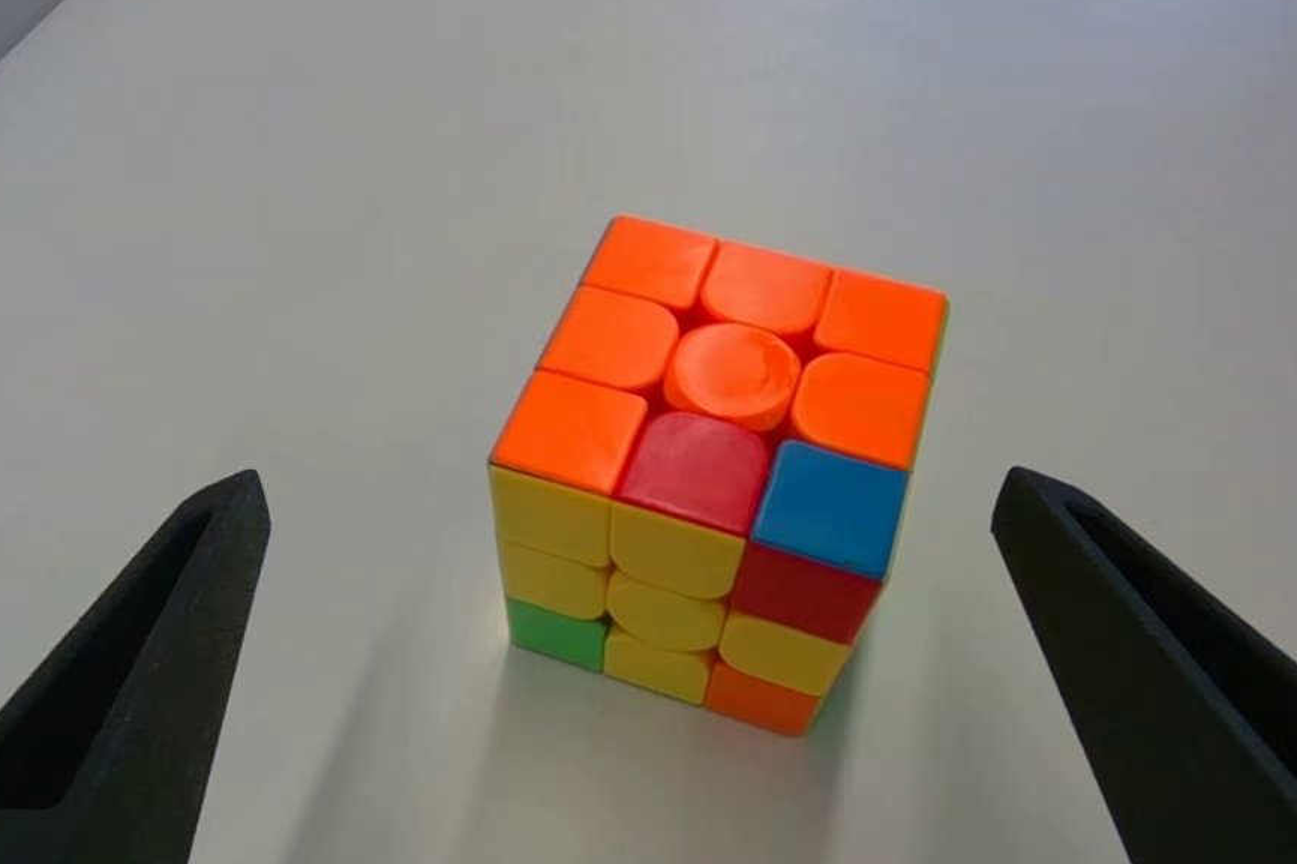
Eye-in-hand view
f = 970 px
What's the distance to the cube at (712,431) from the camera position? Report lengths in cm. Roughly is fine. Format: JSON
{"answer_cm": 13}
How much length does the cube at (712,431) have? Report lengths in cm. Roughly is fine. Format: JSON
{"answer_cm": 8}
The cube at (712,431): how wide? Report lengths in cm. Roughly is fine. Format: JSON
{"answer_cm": 5}
